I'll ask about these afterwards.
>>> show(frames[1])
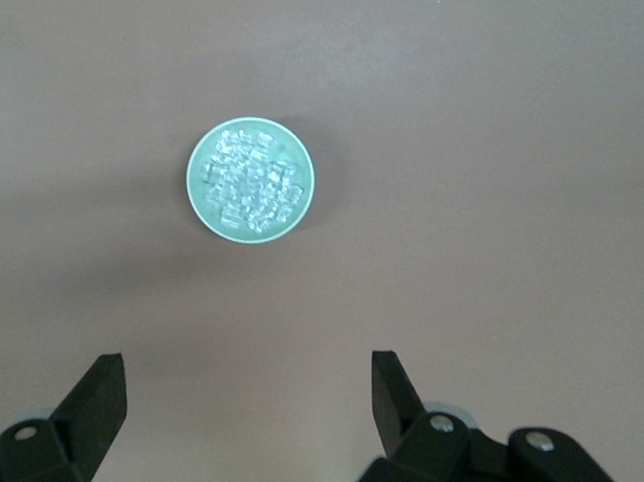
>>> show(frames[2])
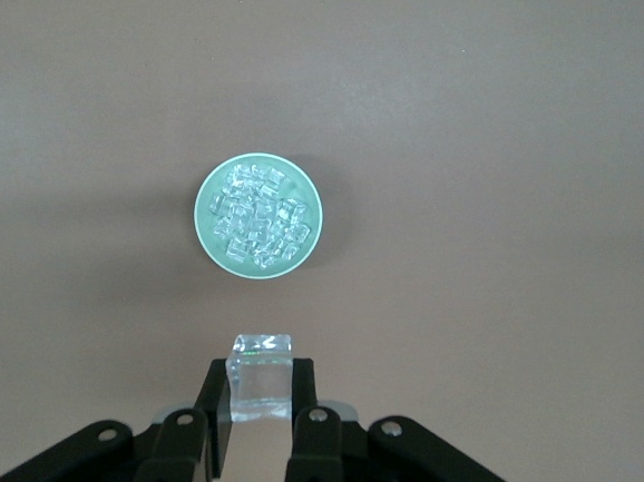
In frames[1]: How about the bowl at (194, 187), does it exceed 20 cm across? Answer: no
